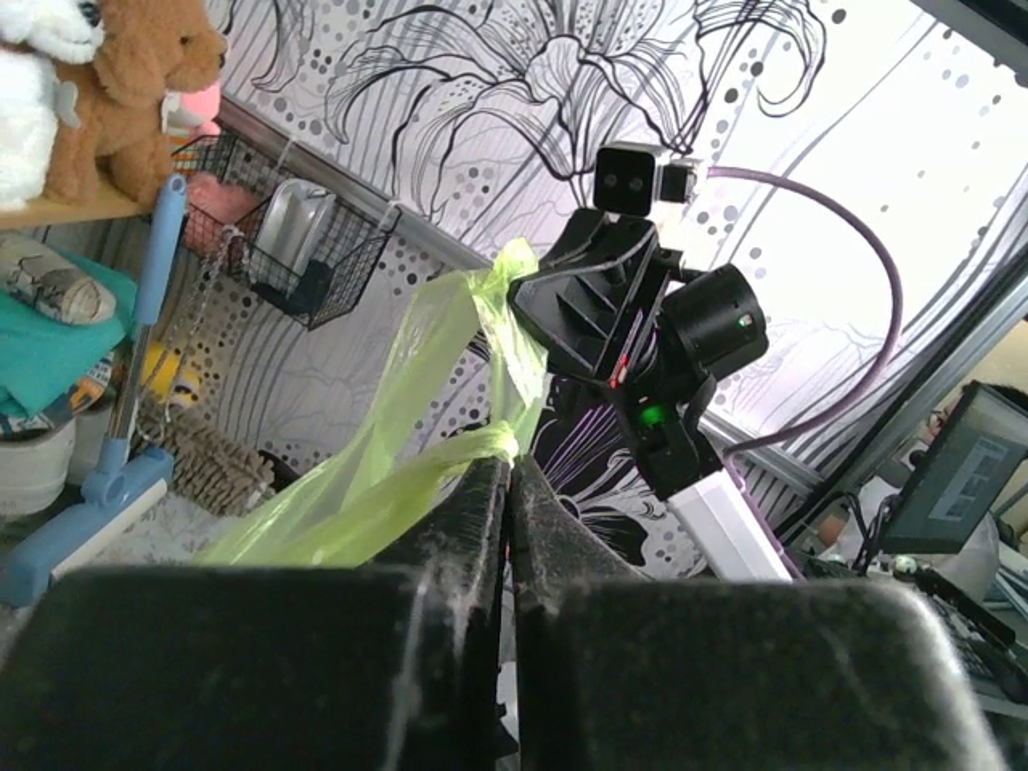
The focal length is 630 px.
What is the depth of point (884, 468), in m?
0.798
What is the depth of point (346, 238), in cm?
83.9
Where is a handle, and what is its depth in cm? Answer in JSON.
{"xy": [169, 212], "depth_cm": 60.5}
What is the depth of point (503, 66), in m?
0.753
